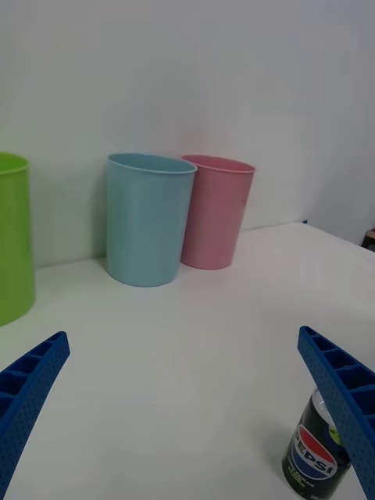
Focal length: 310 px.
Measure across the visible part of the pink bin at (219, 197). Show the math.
True size ≈ 26.5 cm
Edges: (217, 269), (219, 158)
Apparent size = √((219 − 217)² + (269 − 158)²) = 111 px
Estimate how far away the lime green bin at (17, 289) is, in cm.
47.6
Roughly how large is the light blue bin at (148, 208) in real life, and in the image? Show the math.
True size ≈ 26.7 cm
Edges: (132, 284), (153, 155)
Apparent size = √((153 − 132)² + (284 − 155)²) = 131 px
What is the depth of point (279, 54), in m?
0.72
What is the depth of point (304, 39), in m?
0.74
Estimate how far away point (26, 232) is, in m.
0.44
